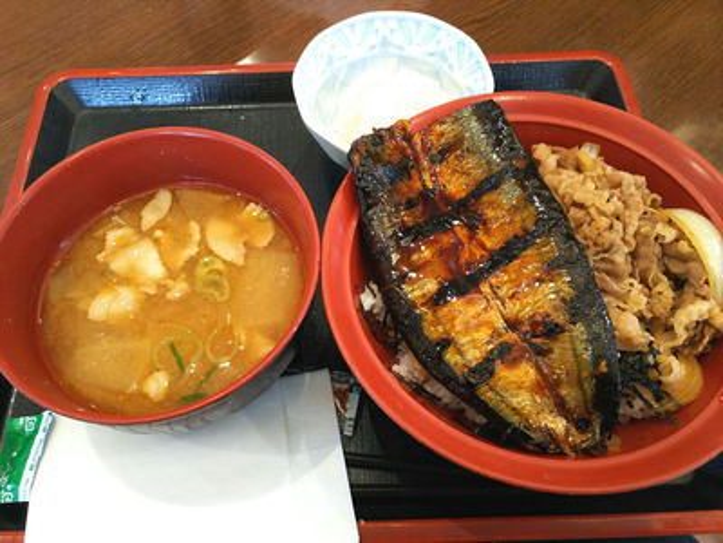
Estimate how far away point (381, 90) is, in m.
0.29
